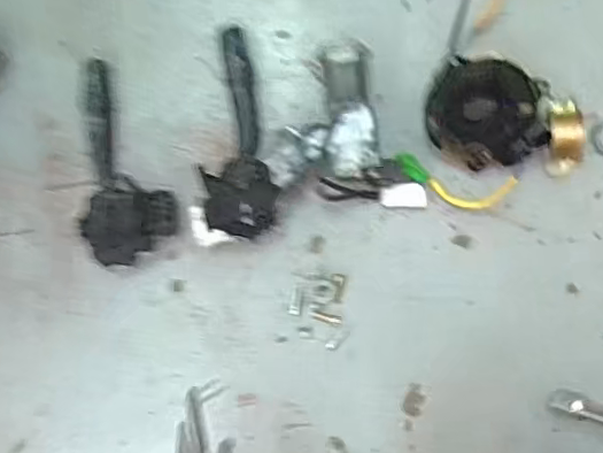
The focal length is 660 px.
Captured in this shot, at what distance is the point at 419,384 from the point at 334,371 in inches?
3.15

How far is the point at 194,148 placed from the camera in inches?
24.35

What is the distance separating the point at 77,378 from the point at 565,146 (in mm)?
514

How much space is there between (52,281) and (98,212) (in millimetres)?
88

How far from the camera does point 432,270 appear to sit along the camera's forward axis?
0.621m

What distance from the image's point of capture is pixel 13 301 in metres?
0.643

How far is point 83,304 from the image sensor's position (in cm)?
63.6

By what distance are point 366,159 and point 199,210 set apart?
15.9 centimetres

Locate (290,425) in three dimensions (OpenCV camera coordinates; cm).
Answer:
(-1.1, 19.1, 63.1)

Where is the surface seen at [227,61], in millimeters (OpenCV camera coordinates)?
(-69, -155, 616)

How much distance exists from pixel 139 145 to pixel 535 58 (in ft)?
1.244

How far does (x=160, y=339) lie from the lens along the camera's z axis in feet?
2.090

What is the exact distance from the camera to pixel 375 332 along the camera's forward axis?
2.048 ft

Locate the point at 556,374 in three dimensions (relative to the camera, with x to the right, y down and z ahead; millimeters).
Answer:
(233, 135, 615)

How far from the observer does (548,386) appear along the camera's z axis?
615 mm

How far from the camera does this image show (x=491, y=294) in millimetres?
621

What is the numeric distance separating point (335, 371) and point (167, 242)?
0.201 metres

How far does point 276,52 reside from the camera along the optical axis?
62.1cm
